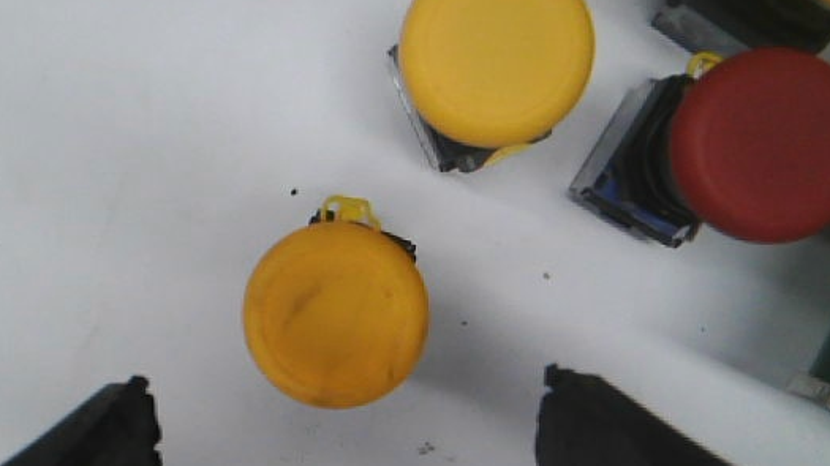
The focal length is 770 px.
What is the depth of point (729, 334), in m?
0.229
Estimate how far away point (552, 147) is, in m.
0.229
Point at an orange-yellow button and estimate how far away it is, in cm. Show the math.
Position in the image: (337, 294)
Opposite edges: (335, 221), (335, 406)
Size in pixels = 406 - 221 = 185 px
Physical size: about 3.8 cm
Distance = focal length * physical size / size in pixels = 770 * 3.8 / 185 = 15.8 cm
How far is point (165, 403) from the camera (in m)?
0.235
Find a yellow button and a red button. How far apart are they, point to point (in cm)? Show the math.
Yellow button: pixel (495, 40), depth: about 15.2 cm
Red button: pixel (759, 135), depth: about 15.1 cm
Offset in the image plane: about 5.4 cm
Depth offset = 15.2 - 15.1 = 0.1 cm
Distance = sqrt(offset in the image plane^2 + depth offset^2) = sqrt(5.4^2 + 0.1^2) = 5.4 cm
